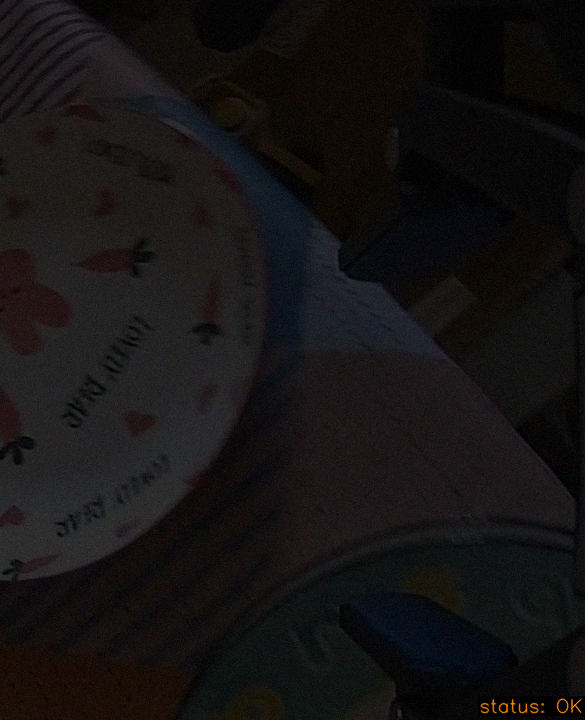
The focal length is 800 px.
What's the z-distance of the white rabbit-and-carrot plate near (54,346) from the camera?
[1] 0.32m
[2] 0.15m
1
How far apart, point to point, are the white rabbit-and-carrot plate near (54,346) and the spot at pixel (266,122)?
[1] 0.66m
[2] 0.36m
1
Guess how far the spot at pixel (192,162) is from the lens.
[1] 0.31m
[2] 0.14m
1
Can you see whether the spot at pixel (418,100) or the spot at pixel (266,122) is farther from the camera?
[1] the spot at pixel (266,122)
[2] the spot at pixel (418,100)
1
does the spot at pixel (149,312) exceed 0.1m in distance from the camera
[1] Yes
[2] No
1
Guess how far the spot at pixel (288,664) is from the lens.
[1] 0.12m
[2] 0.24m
2
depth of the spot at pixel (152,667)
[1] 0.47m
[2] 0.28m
2
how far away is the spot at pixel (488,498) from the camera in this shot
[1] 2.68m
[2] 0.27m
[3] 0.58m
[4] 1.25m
2
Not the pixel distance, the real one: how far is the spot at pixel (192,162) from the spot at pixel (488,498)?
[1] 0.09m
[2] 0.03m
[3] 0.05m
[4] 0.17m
4
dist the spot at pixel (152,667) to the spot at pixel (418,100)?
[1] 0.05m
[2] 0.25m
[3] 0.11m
2
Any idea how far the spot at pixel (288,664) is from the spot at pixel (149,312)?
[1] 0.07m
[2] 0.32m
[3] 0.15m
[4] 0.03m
3
